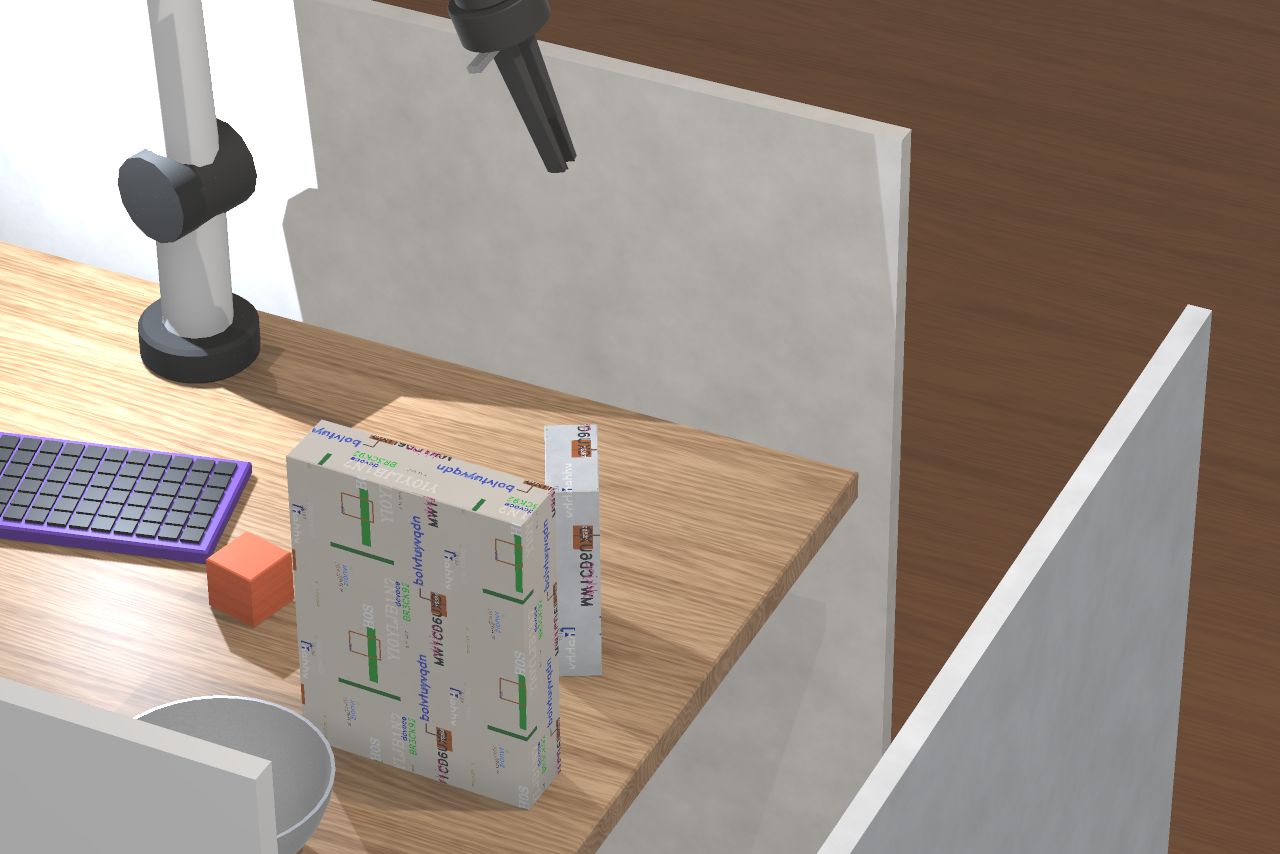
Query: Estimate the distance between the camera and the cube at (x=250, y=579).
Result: 3.51 meters
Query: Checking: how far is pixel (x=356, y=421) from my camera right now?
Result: 3.77 meters
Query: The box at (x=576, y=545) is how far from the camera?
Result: 3.41 meters
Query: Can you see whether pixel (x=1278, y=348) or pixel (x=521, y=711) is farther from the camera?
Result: Pixel (x=1278, y=348)
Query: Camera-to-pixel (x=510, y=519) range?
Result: 3.20 meters
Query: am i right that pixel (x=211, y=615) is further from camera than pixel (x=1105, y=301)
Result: No
